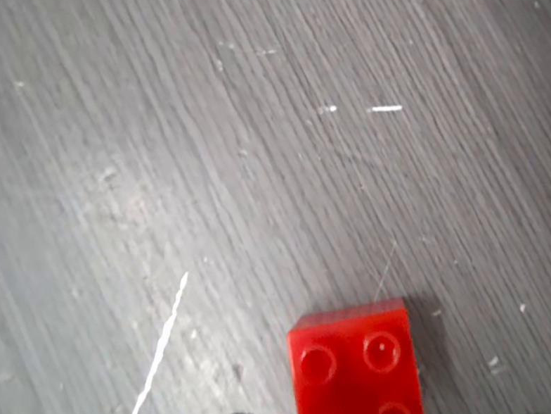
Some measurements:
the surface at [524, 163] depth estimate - 0.127 m
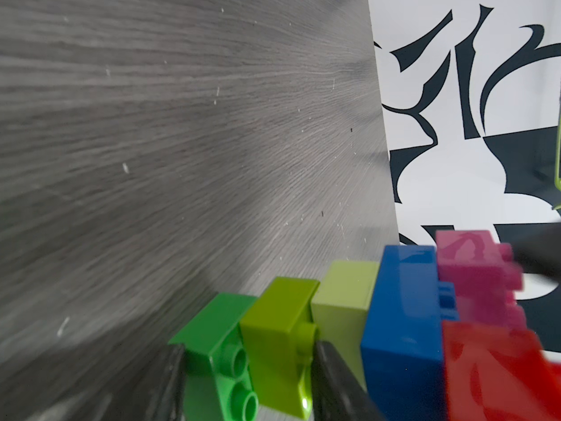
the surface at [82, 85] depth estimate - 0.061 m
